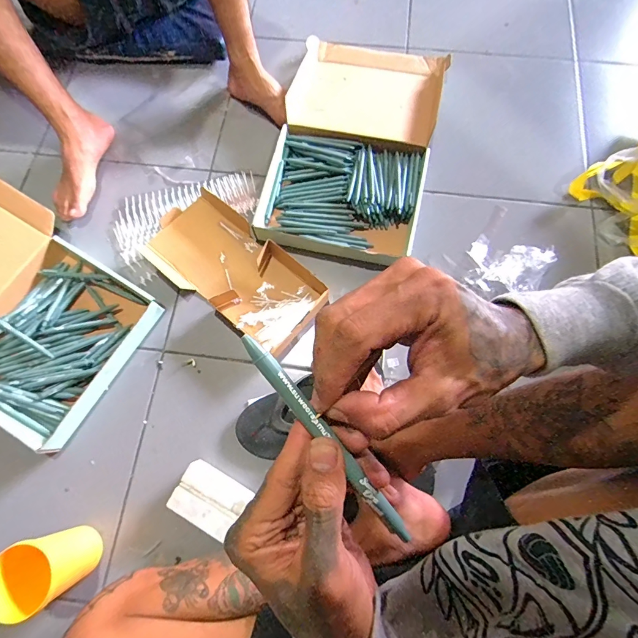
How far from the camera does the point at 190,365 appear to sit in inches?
25.96

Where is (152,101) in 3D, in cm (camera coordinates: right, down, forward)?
(-38.7, -50.4, 83.3)

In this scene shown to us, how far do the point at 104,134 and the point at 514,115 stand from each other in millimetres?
886

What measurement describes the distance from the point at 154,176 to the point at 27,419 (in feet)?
1.71

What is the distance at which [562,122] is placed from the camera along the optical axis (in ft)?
2.27

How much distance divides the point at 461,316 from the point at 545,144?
780mm

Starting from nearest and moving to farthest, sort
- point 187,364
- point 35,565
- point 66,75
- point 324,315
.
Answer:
point 324,315, point 35,565, point 187,364, point 66,75

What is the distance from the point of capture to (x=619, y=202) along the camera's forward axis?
0.68 m

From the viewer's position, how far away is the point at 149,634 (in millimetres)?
436

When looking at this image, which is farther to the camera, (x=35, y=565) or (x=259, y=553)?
(x=35, y=565)

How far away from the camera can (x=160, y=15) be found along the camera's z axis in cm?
78.8

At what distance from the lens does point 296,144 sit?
73.7 cm

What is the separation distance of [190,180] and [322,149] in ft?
0.95

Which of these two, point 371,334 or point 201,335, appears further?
point 201,335

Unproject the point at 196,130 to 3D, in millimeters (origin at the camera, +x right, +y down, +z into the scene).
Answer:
(-273, -420, 801)

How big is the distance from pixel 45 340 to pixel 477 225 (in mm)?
848

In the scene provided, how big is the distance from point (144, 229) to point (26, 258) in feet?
0.70

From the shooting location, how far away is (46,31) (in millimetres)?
788

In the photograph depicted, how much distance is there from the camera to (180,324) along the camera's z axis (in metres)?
0.68

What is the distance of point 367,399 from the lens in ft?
0.60

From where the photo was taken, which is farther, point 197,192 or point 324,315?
point 197,192

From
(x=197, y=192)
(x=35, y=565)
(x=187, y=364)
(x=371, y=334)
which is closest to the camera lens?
(x=371, y=334)

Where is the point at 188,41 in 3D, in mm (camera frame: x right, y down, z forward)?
(-297, -634, 819)
